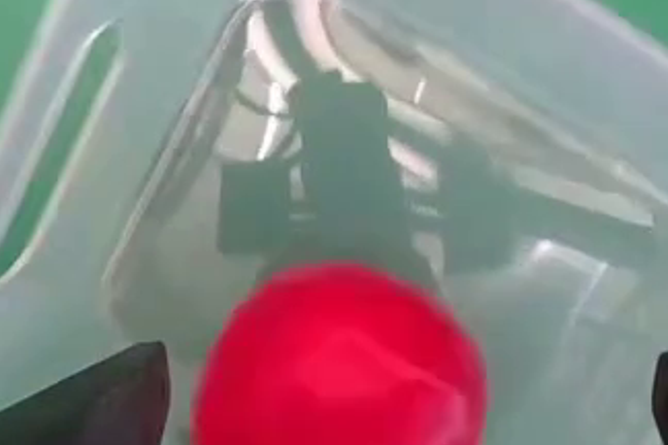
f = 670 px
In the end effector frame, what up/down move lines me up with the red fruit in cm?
1.7 cm down
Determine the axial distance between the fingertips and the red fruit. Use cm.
2.2 cm
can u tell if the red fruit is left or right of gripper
Left
